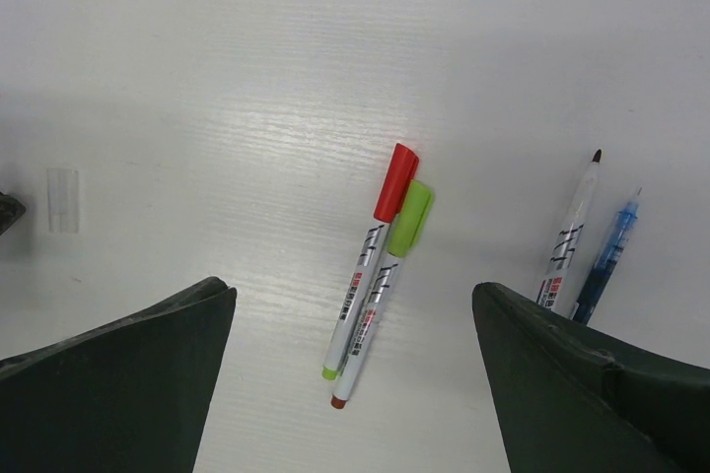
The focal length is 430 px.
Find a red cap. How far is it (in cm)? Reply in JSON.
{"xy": [403, 160], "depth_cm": 22.3}
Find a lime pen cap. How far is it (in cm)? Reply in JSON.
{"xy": [418, 201], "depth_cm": 22.6}
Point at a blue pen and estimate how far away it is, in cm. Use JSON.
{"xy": [601, 271], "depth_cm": 22.0}
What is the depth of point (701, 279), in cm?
22.0
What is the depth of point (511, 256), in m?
0.23
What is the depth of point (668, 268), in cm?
22.2
